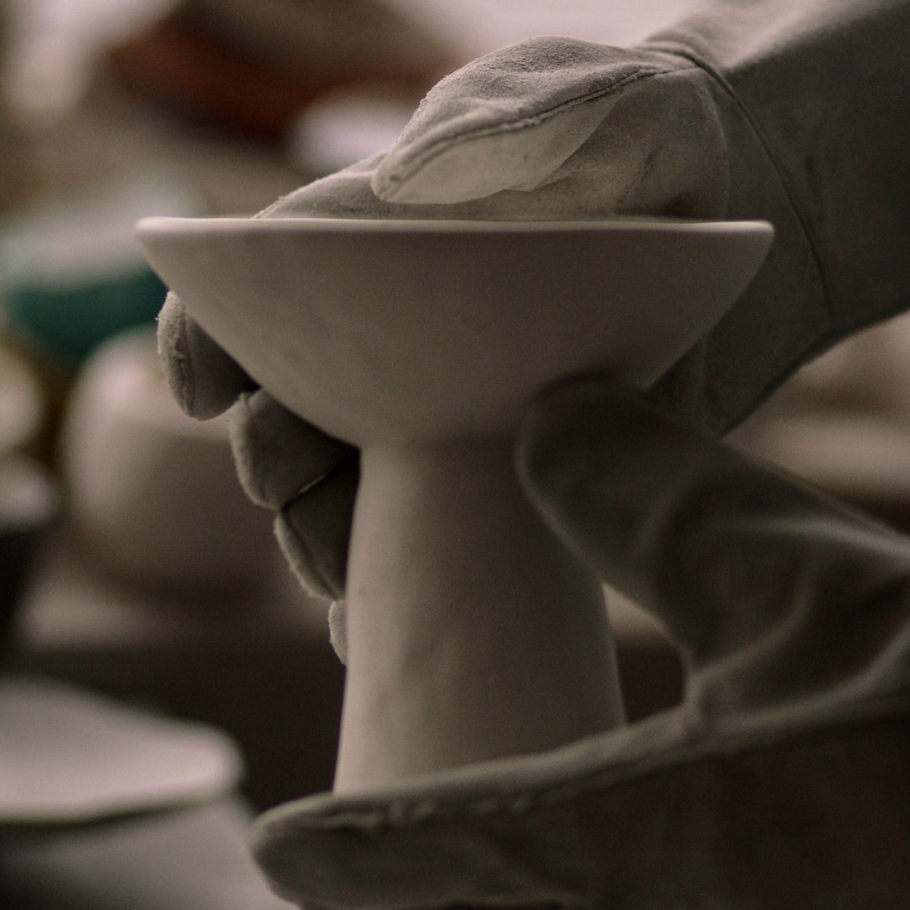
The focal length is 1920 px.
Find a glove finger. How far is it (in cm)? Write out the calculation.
Pixel: (509, 119)
Edge pixels: (372, 187), (669, 56)
Size in the image = √((669 − 372)² + (187 − 56)²) = 325 px
Physical size ≈ 7.8 cm
Depth = focal length × physical size ÷ size in the image = 1920 × 7.8 ÷ 325 = 46.1 cm
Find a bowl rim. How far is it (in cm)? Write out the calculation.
Pixel: (454, 224)
Edge pixels: (140, 224), (773, 229)
Size in the image = √((773 − 140)² + (229 − 224)²) = 633 px
Physical size ≈ 15.3 cm
Depth = focal length × physical size ÷ size in the image = 1920 × 15.3 ÷ 633 = 46.4 cm
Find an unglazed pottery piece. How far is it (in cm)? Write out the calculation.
Pixel: (447, 441)
Edge pixels: (438, 223), (475, 760)
Size in the image = √((475 − 438)² + (760 − 223)²) = 538 px
Physical size ≈ 14.0 cm
Depth = focal length × physical size ÷ size in the image = 1920 × 14.0 ÷ 538 = 50.0 cm
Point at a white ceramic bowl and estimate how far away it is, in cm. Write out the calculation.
Pixel: (447, 309)
Edge pixels: (192, 313), (734, 299)
Size in the image = √((734 − 192)² + (313 − 299)²) = 542 px
Physical size ≈ 13.4 cm
Depth = focal length × physical size ÷ size in the image = 1920 × 13.4 ÷ 542 = 47.5 cm
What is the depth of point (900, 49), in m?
0.582
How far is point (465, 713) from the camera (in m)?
0.500
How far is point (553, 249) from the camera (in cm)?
45.5
